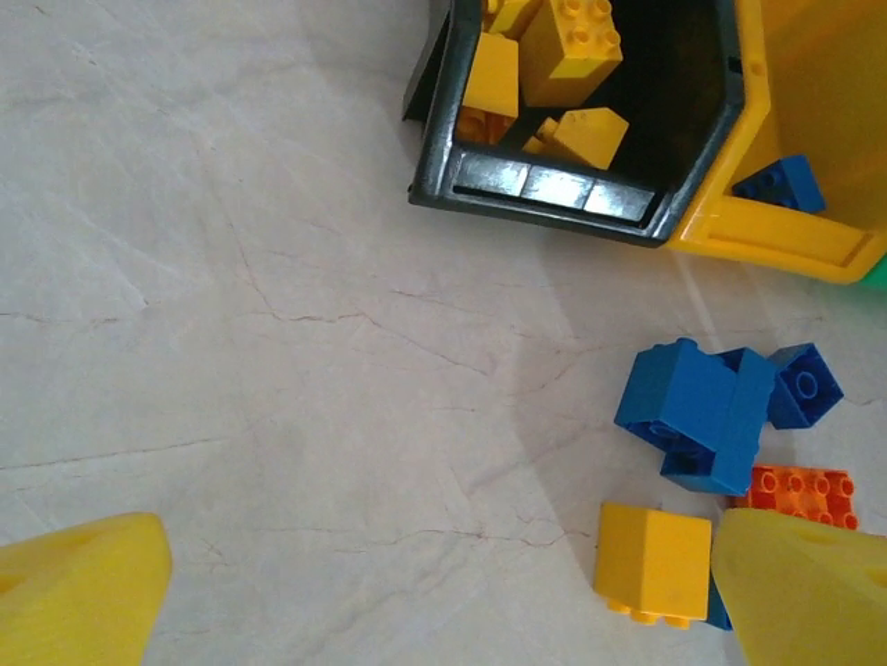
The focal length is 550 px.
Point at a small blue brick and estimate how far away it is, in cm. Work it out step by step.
Position in the image: (808, 391)
Opposite edges: (805, 344), (805, 428)
Apparent size = 428 - 344 = 84 px
Actual size ≈ 4.1 cm
Distance = focal length · actual size / apparent size = 550 · 4.1 / 84 = 26.8 cm
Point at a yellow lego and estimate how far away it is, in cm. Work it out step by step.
Position in the image: (654, 554)
Opposite edges: (646, 624), (659, 511)
Apparent size = √((659 - 646)² + (624 - 511)²) = 114 px
Actual size ≈ 4.3 cm
Distance = focal length · actual size / apparent size = 550 · 4.3 / 114 = 20.7 cm
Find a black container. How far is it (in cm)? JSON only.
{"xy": [675, 86], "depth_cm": 23.9}
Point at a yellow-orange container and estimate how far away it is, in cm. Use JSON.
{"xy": [814, 54], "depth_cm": 31.3}
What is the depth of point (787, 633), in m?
0.075
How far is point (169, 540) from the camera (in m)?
0.190
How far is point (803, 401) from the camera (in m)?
0.270
